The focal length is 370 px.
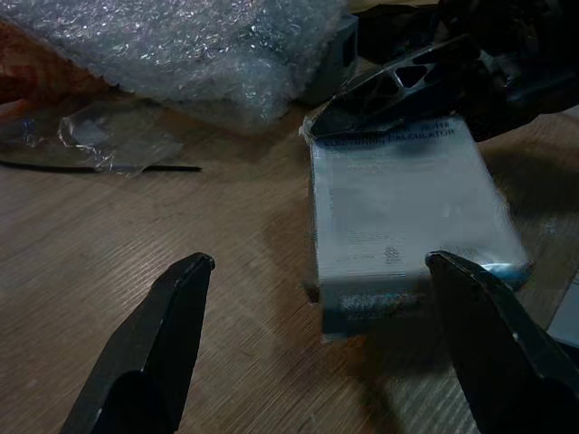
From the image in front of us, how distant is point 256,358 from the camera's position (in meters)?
0.151

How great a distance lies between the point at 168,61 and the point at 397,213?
166 millimetres

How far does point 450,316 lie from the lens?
3.75 inches

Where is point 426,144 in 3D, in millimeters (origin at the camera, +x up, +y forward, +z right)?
(30, 161, 58)

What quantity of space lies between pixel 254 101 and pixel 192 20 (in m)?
0.062

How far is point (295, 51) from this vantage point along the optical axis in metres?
0.255

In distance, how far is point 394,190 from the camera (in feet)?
0.491

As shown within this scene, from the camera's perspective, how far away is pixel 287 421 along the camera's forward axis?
0.135m

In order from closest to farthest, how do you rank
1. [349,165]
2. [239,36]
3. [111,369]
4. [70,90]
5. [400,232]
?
[111,369]
[400,232]
[349,165]
[239,36]
[70,90]

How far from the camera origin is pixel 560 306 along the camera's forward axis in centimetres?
18.1

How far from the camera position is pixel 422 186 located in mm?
149

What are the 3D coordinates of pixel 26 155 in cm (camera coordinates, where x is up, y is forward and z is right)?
(4.2, 26.6, -19.0)

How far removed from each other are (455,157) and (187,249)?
13.6 cm

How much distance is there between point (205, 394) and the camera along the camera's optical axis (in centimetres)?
14.1

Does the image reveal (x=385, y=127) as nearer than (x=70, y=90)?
Yes

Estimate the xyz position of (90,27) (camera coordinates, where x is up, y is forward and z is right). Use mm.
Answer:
(114, 231, -125)

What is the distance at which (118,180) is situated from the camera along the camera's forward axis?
241mm

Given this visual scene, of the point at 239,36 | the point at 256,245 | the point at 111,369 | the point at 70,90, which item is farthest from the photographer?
the point at 70,90

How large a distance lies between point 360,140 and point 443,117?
0.040 metres

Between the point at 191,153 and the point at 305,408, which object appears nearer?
the point at 305,408

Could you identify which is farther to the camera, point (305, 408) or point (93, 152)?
point (93, 152)

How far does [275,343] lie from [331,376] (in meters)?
0.026

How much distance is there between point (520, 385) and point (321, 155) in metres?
0.114
